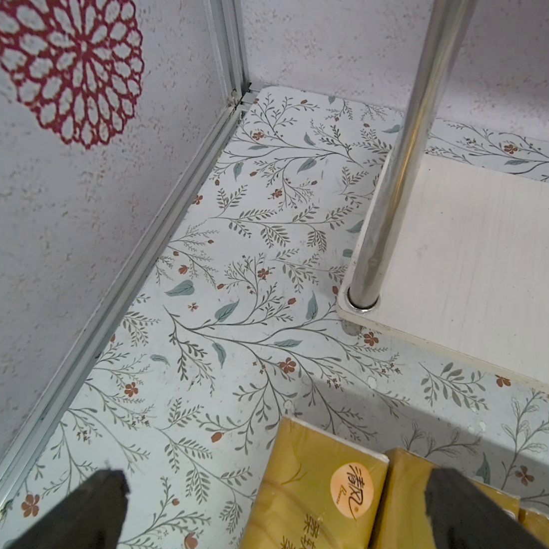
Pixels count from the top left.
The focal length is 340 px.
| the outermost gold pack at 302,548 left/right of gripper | Right |
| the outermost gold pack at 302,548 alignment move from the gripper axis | 1.2 centimeters to the right, then 14.2 centimeters down |
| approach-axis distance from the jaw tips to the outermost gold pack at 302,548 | 6.1 centimeters |
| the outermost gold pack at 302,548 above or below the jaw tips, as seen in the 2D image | Below |
